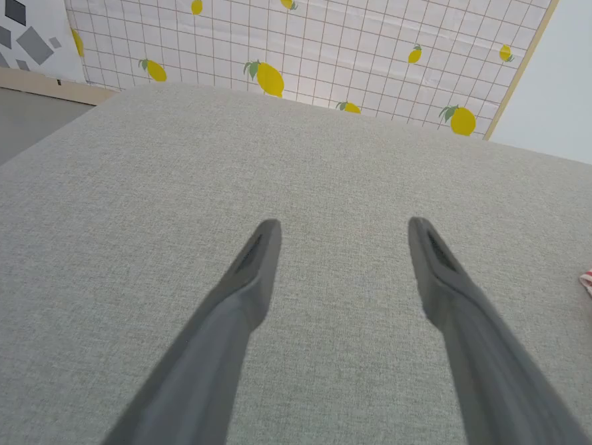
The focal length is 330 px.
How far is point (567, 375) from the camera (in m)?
0.206
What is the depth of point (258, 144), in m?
0.342
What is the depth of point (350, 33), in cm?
84.8
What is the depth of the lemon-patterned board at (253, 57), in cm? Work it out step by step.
True span ≈ 125.8 cm
Edges: (81, 57), (527, 57)
Apparent span = 527 − 81 = 446 px
Depth = focal length × true span / apparent span = 330 × 125.8 / 446 = 93.1 cm
